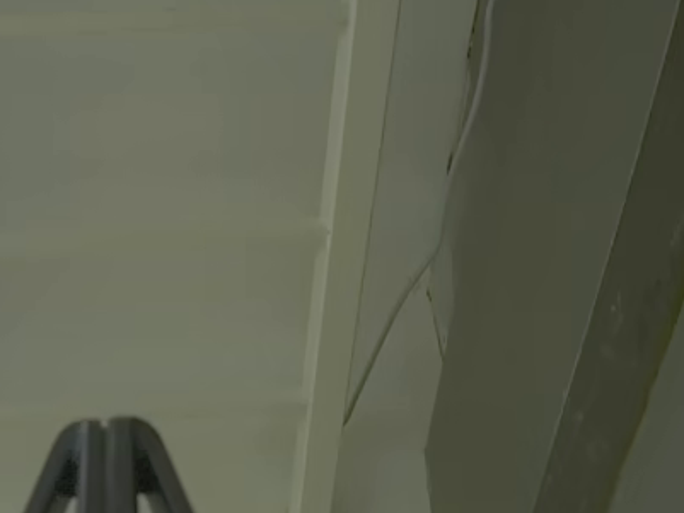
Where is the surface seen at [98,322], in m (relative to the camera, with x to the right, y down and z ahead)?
(-0.285, 0.077, 0.987)

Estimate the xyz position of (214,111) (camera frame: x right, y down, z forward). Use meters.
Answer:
(-0.134, -0.154, 0.923)

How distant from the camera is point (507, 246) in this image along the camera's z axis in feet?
2.66

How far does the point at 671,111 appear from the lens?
0.72 meters

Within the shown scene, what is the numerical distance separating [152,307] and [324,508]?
1.095 feet

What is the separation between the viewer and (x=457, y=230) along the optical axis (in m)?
0.89

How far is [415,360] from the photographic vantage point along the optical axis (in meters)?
1.05

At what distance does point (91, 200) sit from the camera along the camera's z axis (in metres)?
0.92

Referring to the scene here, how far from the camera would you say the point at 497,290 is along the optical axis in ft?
2.72

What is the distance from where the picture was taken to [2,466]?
97.2cm

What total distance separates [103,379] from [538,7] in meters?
0.60

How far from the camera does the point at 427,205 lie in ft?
3.14

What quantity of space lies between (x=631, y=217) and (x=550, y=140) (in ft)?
0.29

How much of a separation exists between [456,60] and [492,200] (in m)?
0.15

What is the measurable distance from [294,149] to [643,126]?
0.36 meters

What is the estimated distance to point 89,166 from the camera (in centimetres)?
89.7

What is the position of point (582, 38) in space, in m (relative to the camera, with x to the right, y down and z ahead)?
(0.165, -0.154, 0.711)
